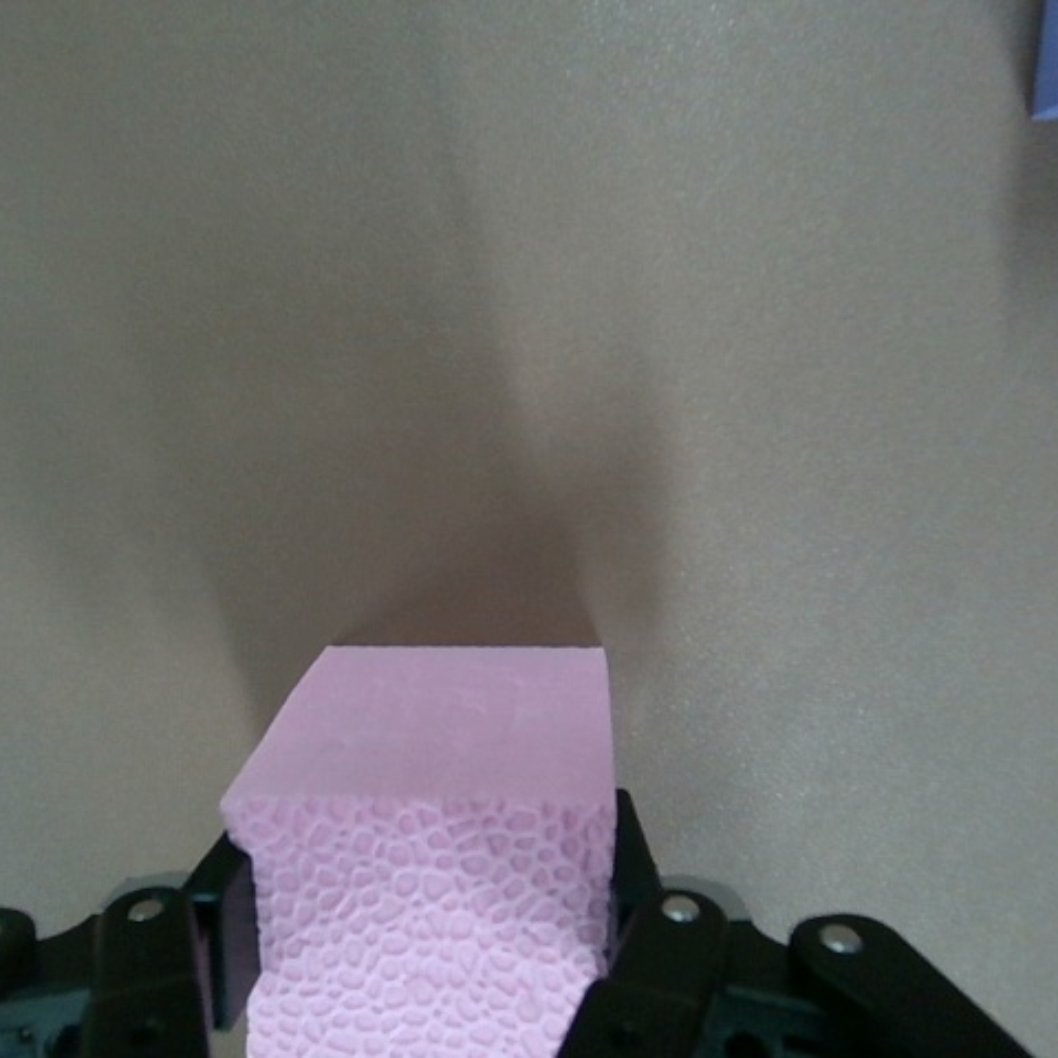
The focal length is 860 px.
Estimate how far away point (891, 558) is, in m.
0.17
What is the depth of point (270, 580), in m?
0.18
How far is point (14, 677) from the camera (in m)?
0.19
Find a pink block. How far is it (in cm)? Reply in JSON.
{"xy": [422, 805], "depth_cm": 12.8}
